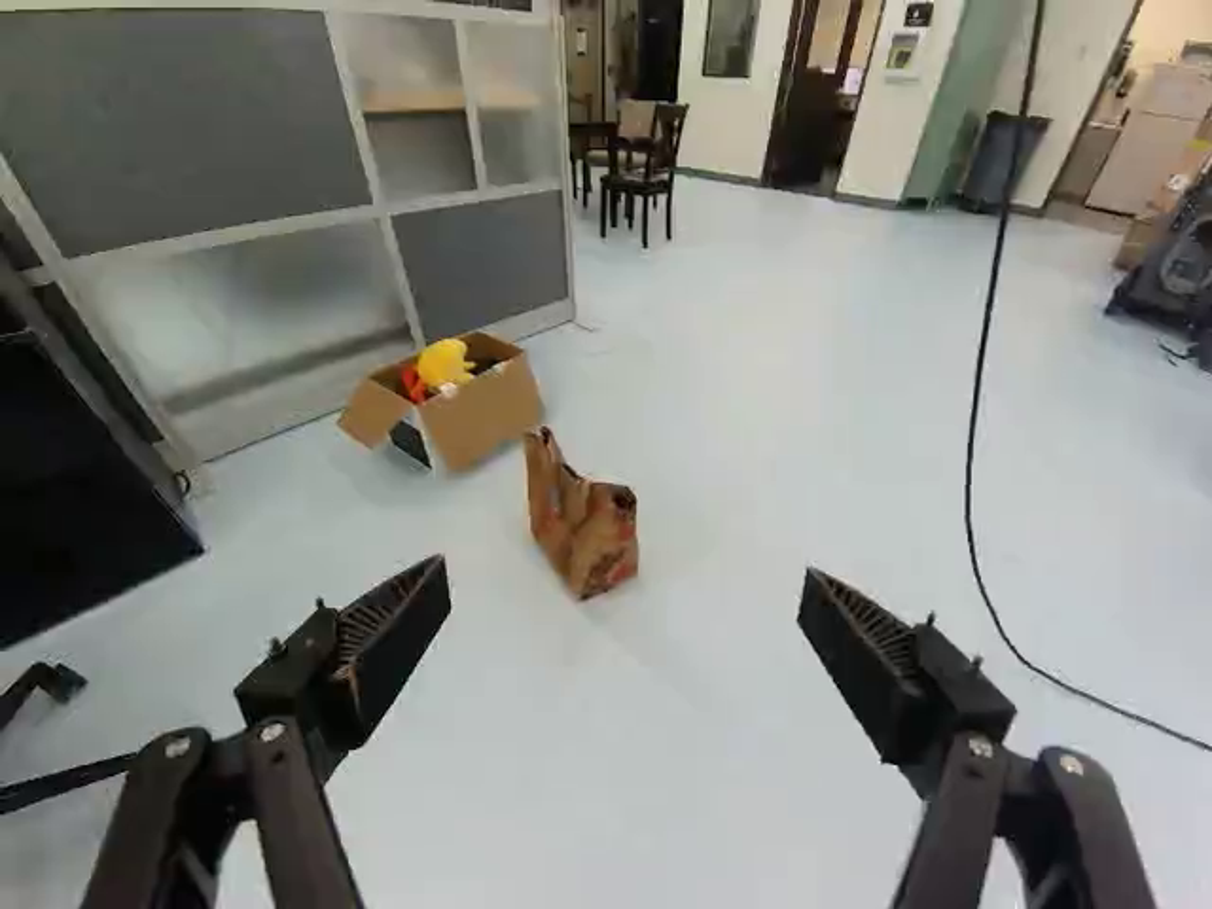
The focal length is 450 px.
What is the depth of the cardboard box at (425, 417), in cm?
141.6
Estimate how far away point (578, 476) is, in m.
1.021
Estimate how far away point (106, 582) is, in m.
1.113
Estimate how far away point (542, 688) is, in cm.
98.5
